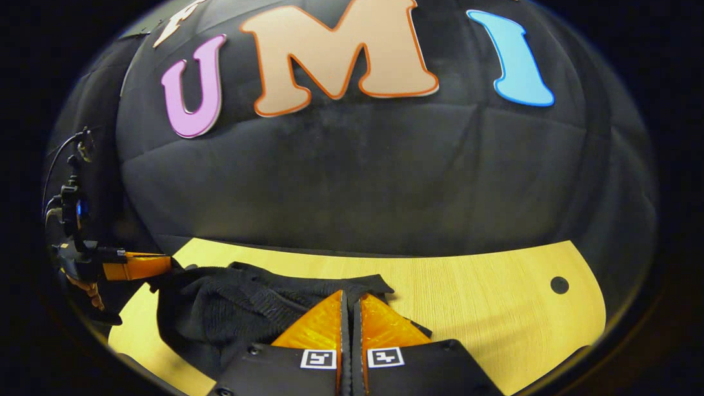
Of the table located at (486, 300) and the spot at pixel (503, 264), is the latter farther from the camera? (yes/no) yes
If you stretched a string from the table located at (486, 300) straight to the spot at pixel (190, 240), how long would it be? 32.0 inches
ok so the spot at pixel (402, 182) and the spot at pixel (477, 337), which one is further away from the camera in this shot the spot at pixel (402, 182)
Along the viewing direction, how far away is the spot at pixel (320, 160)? 16.2 inches
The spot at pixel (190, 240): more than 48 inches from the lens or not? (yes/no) no
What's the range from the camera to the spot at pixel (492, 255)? 14.4 inches
